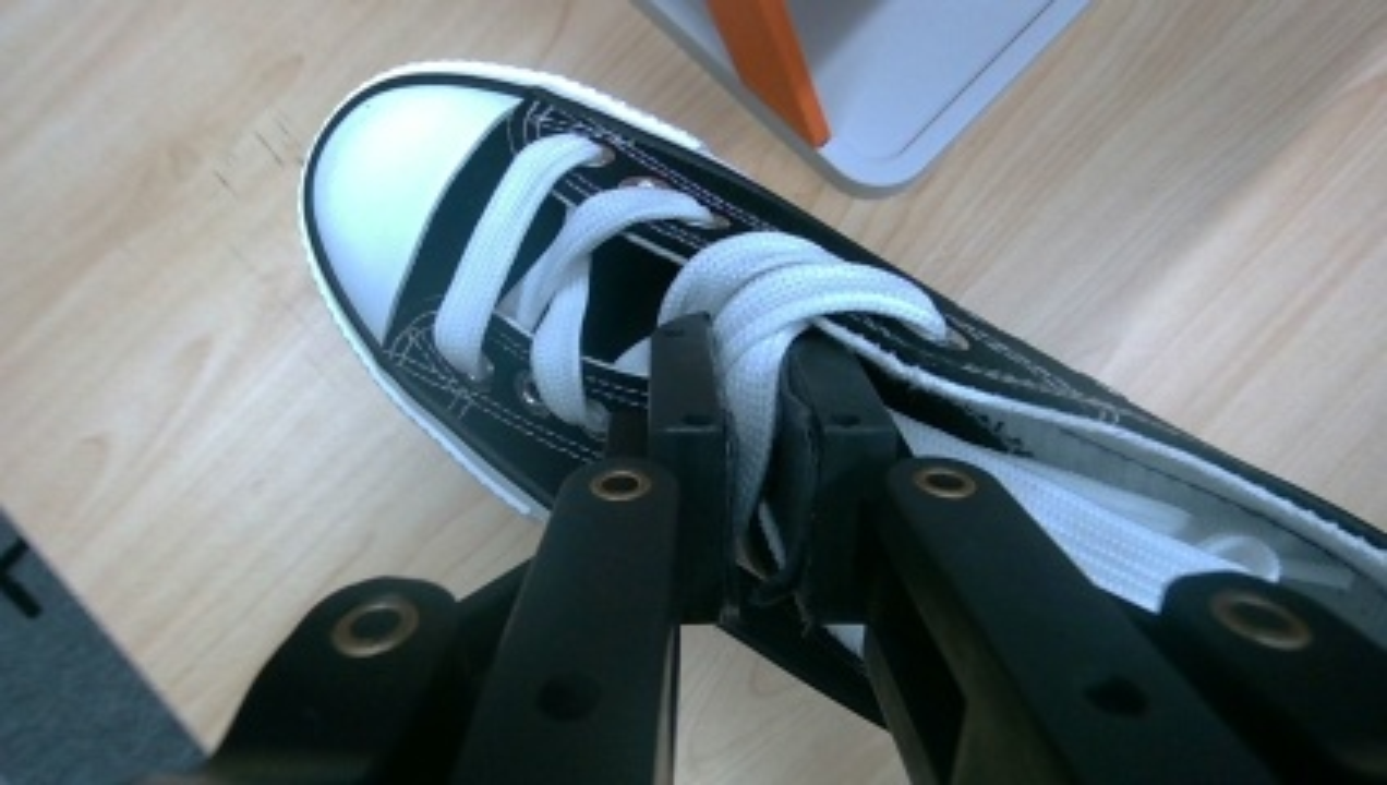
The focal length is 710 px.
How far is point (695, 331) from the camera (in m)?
0.114
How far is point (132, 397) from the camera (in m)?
0.257
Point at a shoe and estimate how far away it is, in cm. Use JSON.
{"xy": [528, 220], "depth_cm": 14.9}
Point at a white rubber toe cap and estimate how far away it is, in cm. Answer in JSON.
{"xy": [397, 148], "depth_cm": 16.7}
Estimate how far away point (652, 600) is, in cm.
6.2
